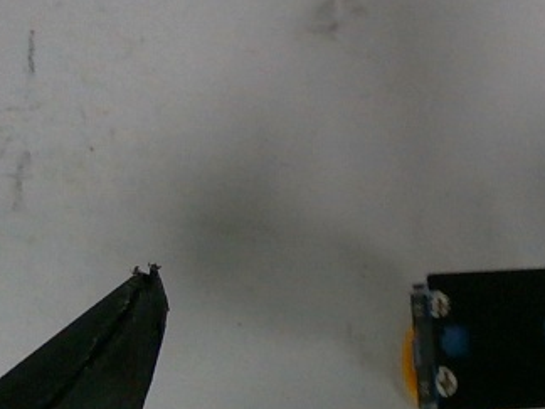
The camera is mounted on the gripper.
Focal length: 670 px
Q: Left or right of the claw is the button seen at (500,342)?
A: right
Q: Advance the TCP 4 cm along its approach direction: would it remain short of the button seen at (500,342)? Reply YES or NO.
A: NO
